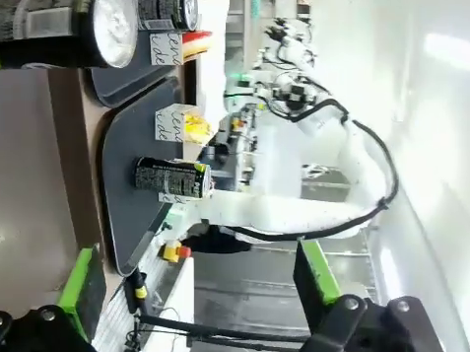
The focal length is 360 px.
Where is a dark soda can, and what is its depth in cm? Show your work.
Position in the image: (171, 176)
Edges: (134, 173), (211, 181)
Span in the image = √((211 − 134)² + (181 − 173)²) = 77 px
Physical span ≈ 11.8 cm
Distance = focal length × physical span ÷ span in the image = 360 × 11.8 ÷ 77 = 55.2 cm
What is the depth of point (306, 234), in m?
0.98
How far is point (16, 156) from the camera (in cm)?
28.7
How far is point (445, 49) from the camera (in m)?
2.63
